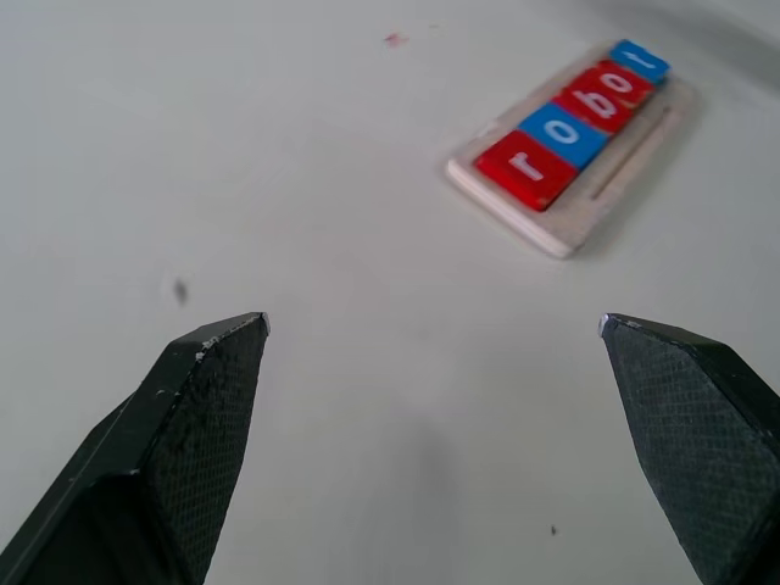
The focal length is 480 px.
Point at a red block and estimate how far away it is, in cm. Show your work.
Location: (516, 163)
Edge pixels: (494, 145), (560, 193)
Span in the image = sqrt((560 - 494)**2 + (193 - 145)**2) = 82 px
Real span ~ 3.2 cm
Distance from the camera = focal length * real span / span in the image = 480 * 3.2 / 82 = 18.7 cm
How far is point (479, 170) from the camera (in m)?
0.184
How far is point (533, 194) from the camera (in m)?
0.180
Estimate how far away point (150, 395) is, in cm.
6.5
